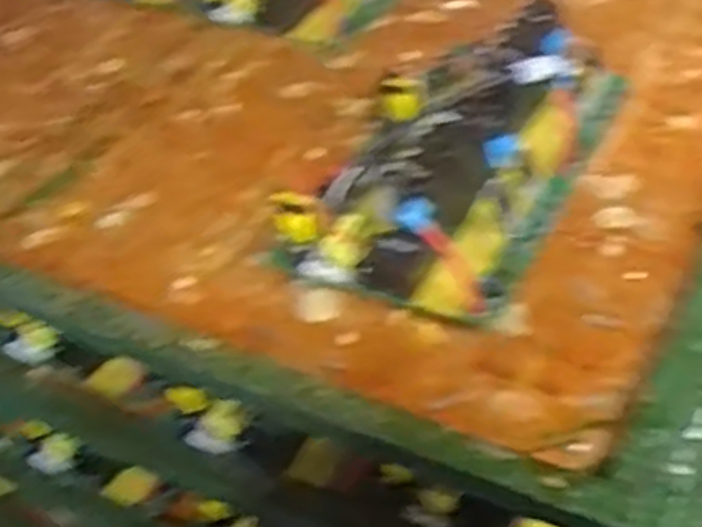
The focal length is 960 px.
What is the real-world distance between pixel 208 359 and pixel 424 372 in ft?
0.347

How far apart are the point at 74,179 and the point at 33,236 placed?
53 mm

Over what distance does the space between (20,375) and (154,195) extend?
0.536 ft

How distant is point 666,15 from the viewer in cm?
70.6

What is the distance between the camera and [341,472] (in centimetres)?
57.0

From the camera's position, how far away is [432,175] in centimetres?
50.9

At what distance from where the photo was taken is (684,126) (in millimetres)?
600

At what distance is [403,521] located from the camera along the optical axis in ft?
1.795

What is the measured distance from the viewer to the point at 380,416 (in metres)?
0.447

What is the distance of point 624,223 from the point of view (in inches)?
21.14

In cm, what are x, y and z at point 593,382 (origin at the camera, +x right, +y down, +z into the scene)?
(11.8, 5.8, 45.8)

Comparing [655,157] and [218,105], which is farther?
[218,105]

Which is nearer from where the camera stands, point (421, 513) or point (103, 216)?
point (421, 513)

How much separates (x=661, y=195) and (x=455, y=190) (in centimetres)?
13.1

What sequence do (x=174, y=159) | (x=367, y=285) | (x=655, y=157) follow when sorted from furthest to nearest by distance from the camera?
(x=174, y=159), (x=655, y=157), (x=367, y=285)

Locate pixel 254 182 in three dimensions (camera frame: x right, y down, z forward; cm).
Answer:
(-5.7, -5.0, 60.8)

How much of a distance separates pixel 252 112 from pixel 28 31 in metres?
0.219

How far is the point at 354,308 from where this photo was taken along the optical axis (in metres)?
0.516

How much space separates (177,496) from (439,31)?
1.263ft

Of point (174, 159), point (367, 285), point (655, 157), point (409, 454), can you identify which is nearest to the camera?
point (409, 454)

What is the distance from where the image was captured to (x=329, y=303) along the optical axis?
1.724 ft

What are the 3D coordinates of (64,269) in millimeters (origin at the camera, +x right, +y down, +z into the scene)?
(-156, 2, 577)

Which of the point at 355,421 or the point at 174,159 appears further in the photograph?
the point at 174,159
